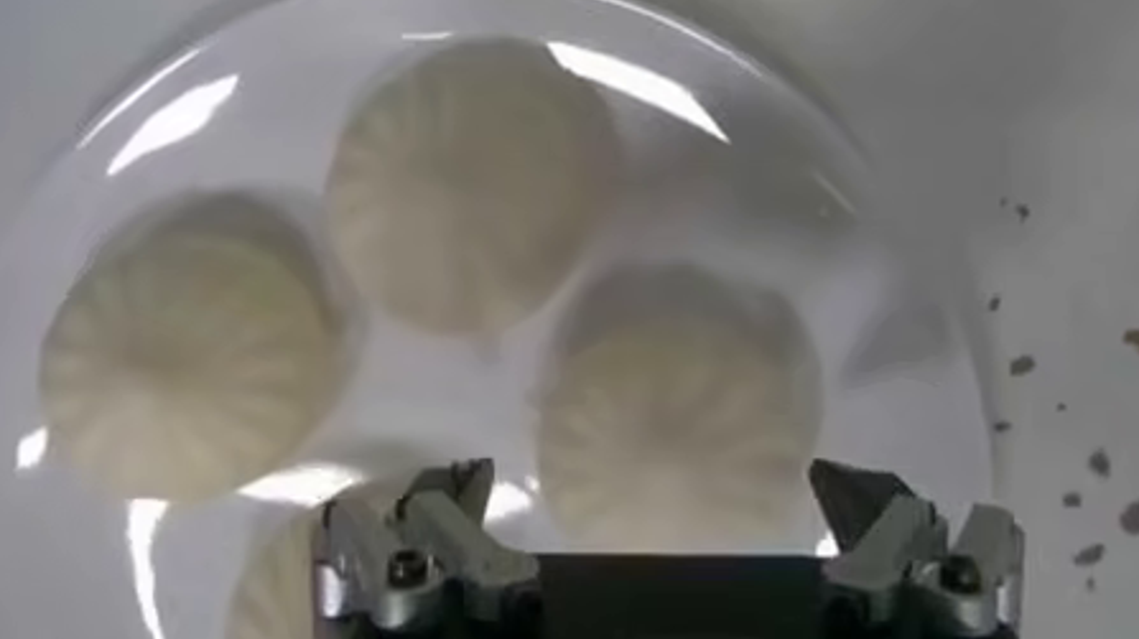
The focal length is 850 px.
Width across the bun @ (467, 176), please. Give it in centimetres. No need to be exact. approximately 7 centimetres
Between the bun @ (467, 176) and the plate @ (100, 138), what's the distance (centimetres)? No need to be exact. approximately 12 centimetres
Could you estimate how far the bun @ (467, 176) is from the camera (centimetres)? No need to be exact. approximately 23 centimetres
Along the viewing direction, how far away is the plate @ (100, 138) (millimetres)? approximately 249 millimetres
